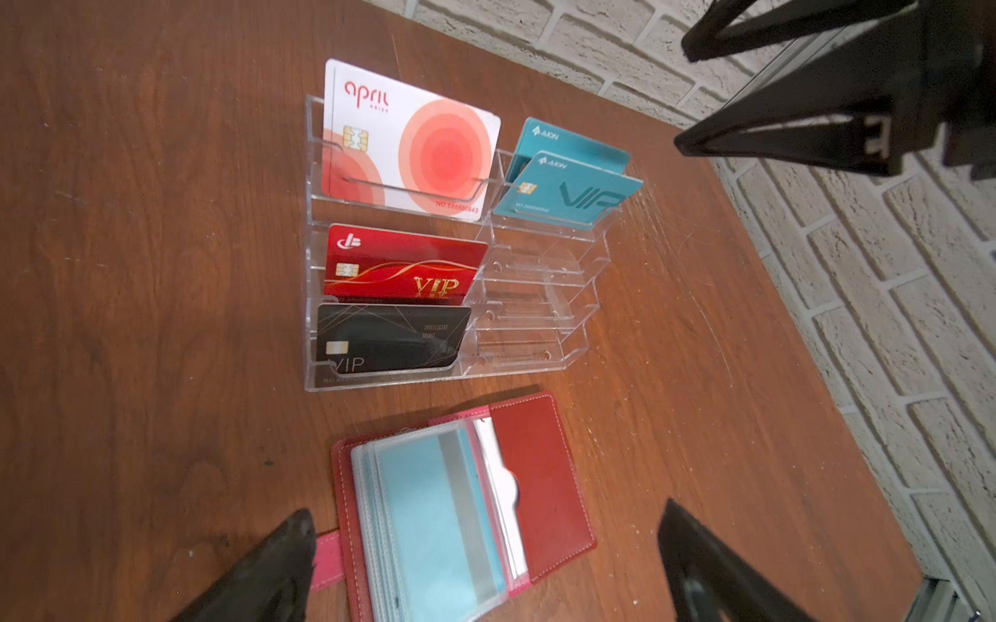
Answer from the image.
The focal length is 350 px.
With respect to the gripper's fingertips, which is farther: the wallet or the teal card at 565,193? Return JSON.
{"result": "teal card"}

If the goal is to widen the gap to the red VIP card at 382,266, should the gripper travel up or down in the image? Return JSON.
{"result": "down"}

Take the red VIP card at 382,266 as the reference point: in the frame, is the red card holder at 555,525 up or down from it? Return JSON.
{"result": "down"}

